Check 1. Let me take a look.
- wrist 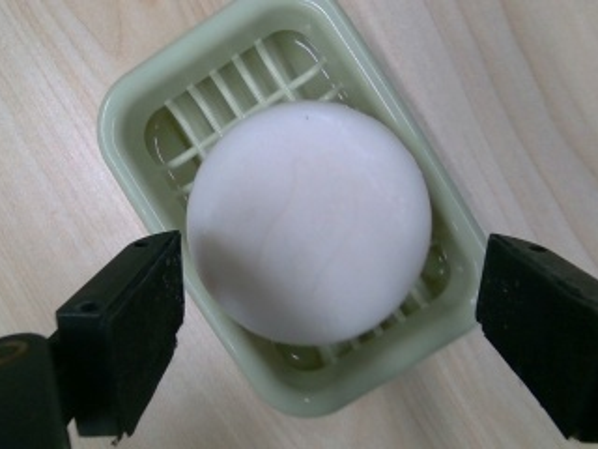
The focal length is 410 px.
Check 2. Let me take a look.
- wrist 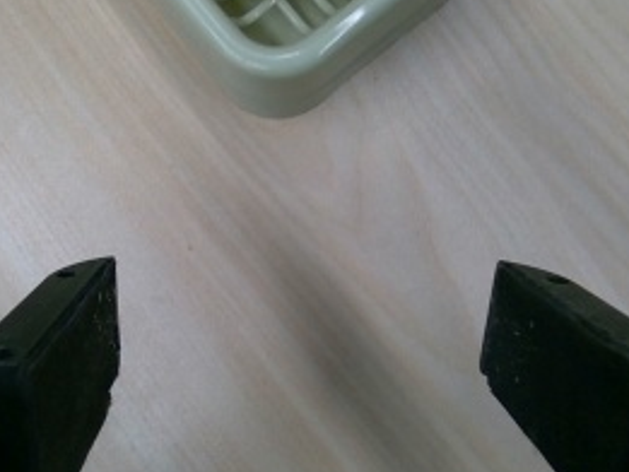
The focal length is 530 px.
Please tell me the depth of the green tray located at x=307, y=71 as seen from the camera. 5.3 inches
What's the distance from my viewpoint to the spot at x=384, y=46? 6.3 inches
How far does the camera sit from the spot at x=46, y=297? 3.0 inches
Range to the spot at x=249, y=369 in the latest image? 6.3 inches
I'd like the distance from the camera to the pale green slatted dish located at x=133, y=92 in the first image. 4.9 inches
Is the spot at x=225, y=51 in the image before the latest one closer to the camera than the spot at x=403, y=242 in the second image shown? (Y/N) Y
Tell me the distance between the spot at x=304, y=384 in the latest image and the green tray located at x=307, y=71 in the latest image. 3.6 inches
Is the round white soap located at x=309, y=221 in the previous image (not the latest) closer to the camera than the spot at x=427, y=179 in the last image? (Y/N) Y
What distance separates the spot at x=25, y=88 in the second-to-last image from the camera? 6.0 inches
